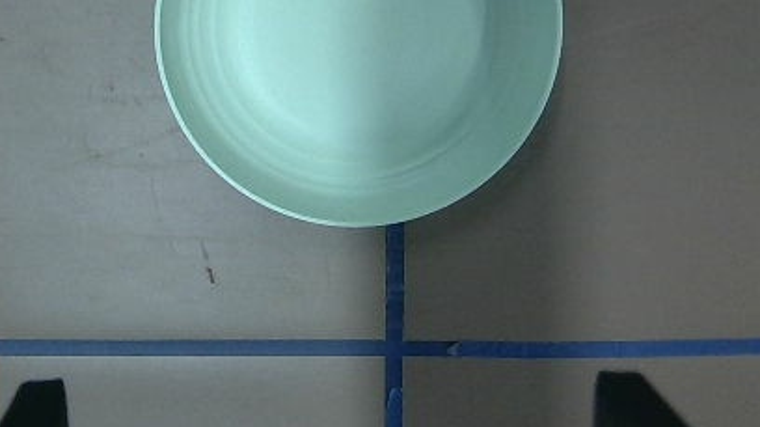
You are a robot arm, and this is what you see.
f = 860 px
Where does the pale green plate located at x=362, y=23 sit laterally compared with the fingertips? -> 1.5 inches right
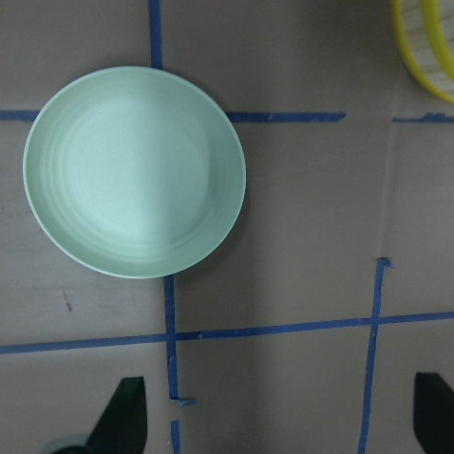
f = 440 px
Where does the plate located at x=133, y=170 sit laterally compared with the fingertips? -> 4.7 inches left
